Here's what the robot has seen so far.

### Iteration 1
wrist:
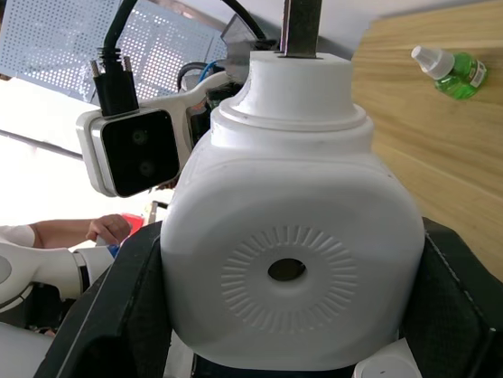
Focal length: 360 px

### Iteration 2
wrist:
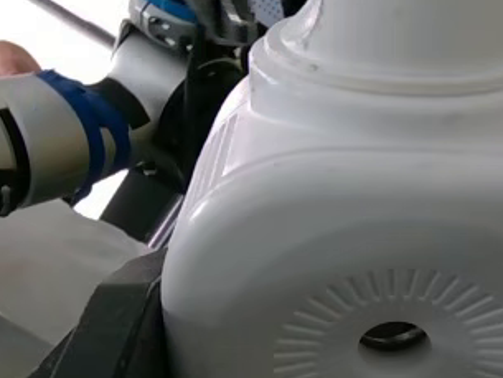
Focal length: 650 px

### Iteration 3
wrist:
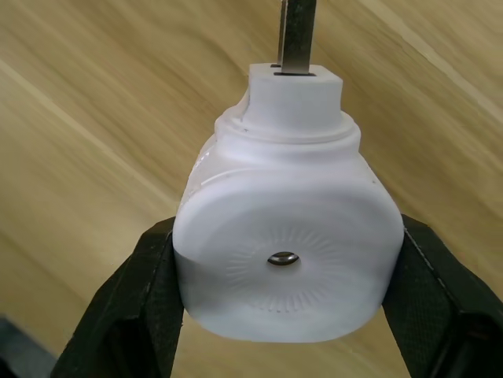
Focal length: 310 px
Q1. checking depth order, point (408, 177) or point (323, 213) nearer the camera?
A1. Point (323, 213).

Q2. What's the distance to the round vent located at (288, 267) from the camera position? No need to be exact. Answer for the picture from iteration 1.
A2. ~3 inches.

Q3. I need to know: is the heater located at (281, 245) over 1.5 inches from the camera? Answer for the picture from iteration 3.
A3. Yes.

